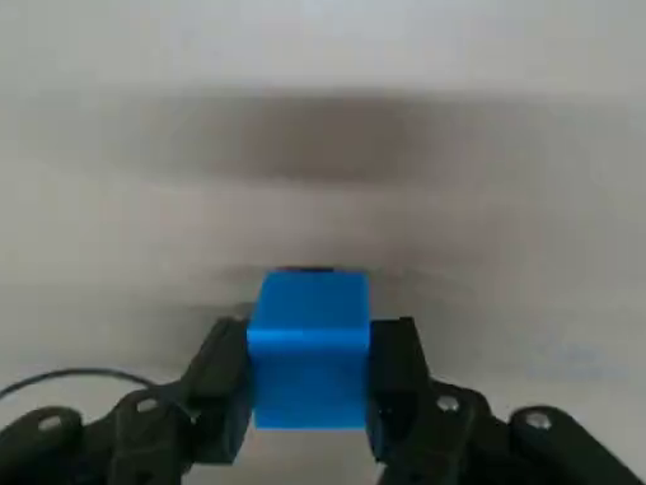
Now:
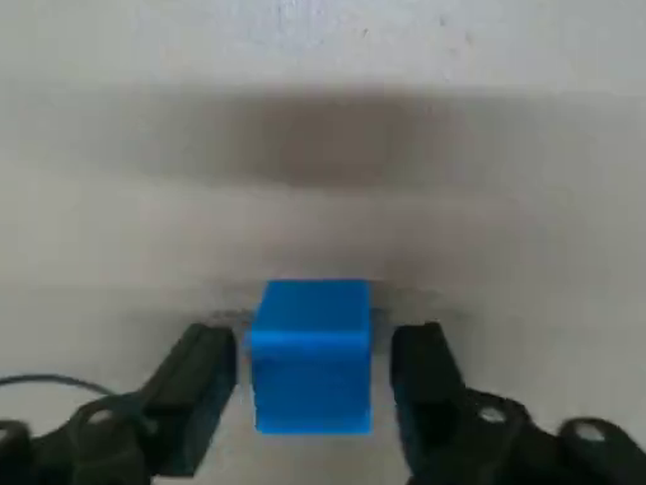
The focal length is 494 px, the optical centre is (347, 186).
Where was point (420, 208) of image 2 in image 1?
[267, 120]
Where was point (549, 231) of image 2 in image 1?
[399, 142]
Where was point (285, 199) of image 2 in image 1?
[132, 114]
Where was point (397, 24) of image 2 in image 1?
out of view
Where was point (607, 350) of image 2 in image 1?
[469, 266]
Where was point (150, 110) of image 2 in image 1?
out of view
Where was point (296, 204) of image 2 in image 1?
[144, 119]
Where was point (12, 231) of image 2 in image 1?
out of view
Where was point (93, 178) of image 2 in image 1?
out of view
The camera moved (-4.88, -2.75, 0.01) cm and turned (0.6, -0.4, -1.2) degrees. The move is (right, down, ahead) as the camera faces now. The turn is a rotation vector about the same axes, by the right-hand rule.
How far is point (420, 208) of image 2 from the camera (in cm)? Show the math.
In image 1: (267, 120)
Lens distortion: small
Corrected for the turn = (267, 120) rotated by (-0.6, 0.4, 1.2) degrees = (272, 124)
Shift in x = 272 − 420 = -148 px
Pixels from centre = 272 − 347 = -75 px
Depth = (focal length × move right − pixels from centre × move ahead) ÷ shift = (494 × (-4.88) − (-75) × 0.01) ÷ (-148) = (-2410.72 − (-0.75)) ÷ (-148) = -2409.97 ÷ (-148) = 16.3 cm
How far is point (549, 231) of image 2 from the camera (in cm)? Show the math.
In image 1: (399, 142)
Lens distortion: small
Corrected for the turn = (399, 142) rotated by (-0.6, 0.4, 1.2) degrees = (403, 148)
Shift in x = 403 − 549 = -146 px
Pixels from centre = 403 − 347 = 56 px
Depth = (focal length × move right − pixels from centre × move ahead) ÷ shift = (494 × (-4.88) − 56 × 0.01) ÷ (-146) = (-2410.72 − 0.56) ÷ (-146) = -2411.28 ÷ (-146) = 16.5 cm
